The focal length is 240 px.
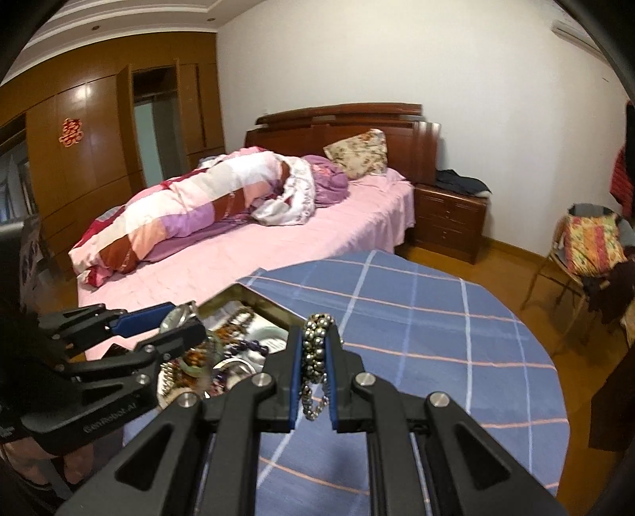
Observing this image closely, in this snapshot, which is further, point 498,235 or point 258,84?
point 258,84

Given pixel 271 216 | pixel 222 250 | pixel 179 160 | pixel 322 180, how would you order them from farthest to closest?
pixel 179 160 → pixel 322 180 → pixel 271 216 → pixel 222 250

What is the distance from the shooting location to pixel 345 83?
1653 millimetres

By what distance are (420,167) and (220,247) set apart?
143.8 cm

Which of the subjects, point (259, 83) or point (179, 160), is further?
point (179, 160)

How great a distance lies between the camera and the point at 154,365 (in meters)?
0.107

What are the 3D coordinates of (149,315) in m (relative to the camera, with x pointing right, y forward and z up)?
(-0.122, 0.155, -0.034)

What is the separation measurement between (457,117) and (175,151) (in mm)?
3093

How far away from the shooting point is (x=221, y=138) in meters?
2.790

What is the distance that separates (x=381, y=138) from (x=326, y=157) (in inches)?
19.70

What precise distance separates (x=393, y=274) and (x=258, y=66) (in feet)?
9.464

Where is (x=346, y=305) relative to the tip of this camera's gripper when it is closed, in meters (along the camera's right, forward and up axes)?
(0.054, 0.232, -0.015)

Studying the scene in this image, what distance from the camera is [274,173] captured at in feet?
3.553

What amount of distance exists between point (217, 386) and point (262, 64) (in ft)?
9.826

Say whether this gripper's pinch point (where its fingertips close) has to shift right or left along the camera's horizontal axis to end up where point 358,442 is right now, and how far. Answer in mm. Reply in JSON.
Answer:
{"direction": "right", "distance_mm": 48}

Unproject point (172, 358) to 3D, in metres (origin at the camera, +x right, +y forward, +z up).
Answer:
(-0.085, 0.127, -0.054)

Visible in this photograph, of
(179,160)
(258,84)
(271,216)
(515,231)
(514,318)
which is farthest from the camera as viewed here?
(179,160)

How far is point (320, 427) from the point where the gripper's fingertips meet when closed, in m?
0.150

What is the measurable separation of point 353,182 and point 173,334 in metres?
1.613

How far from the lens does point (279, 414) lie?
64 millimetres

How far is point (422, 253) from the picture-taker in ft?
5.282

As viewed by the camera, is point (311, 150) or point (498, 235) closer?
point (498, 235)

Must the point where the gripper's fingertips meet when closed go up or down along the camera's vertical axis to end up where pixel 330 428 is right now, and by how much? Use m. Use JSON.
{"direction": "down", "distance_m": 0.124}

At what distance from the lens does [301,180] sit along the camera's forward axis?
1.136m

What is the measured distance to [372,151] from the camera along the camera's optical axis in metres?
1.535

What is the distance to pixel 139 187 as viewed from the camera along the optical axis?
2004 mm

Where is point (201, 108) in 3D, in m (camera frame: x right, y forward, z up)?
(-1.359, 2.339, 2.053)
